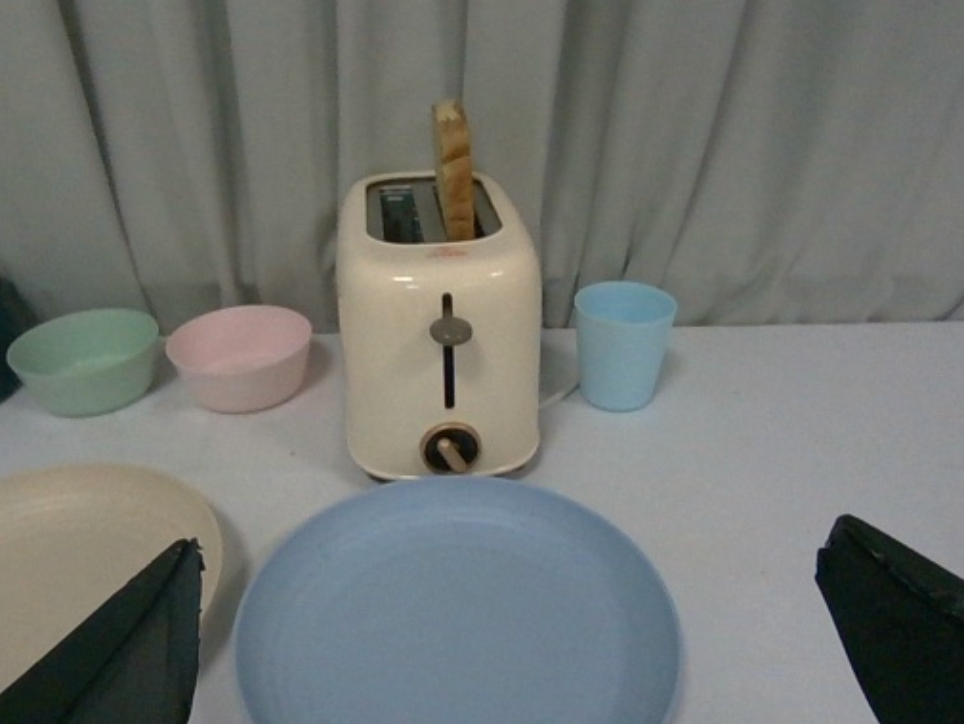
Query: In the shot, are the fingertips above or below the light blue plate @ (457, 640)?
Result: above
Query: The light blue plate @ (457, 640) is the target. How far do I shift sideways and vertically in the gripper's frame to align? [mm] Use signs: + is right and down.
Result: (11, 250)
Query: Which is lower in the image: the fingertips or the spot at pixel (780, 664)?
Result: the spot at pixel (780, 664)
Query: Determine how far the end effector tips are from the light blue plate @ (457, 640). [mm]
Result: 320
